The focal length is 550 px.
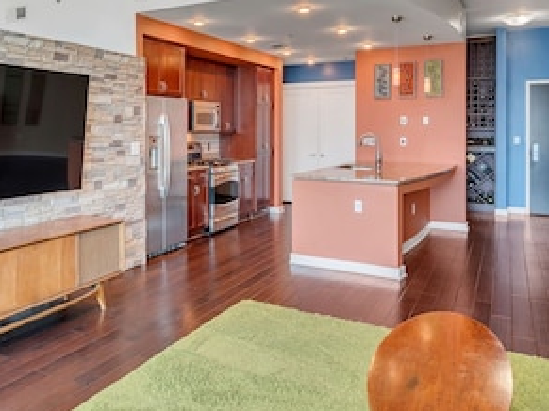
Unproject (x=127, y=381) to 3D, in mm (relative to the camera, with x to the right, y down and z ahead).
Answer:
(-792, 928, 2961)

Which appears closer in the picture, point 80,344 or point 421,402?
point 421,402

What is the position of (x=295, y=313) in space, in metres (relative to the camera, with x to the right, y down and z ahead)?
(0.11, 0.75, 4.20)

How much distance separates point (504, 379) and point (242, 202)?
19.0 feet

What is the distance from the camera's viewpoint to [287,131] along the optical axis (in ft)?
34.0

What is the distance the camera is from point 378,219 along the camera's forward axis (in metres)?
5.46

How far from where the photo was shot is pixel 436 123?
8.16 meters

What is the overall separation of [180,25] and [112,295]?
3.08m

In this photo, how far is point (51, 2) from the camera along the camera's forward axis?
18.7 feet

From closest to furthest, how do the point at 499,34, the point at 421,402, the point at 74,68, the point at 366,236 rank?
the point at 421,402
the point at 74,68
the point at 366,236
the point at 499,34

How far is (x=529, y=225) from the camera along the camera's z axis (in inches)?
339

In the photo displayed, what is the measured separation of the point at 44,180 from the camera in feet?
13.0

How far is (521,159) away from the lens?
9.32m

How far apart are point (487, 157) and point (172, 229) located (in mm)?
5601

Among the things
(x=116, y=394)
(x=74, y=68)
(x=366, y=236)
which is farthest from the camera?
(x=366, y=236)

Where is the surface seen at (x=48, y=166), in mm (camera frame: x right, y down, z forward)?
(-1729, -282, 3968)

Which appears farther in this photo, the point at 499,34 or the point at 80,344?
the point at 499,34

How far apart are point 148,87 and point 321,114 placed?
4.97 metres

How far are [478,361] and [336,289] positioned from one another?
241 centimetres

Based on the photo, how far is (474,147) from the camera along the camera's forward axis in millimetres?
9426

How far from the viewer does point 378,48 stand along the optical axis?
26.7 ft

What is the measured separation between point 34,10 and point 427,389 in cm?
567

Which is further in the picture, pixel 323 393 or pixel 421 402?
pixel 323 393
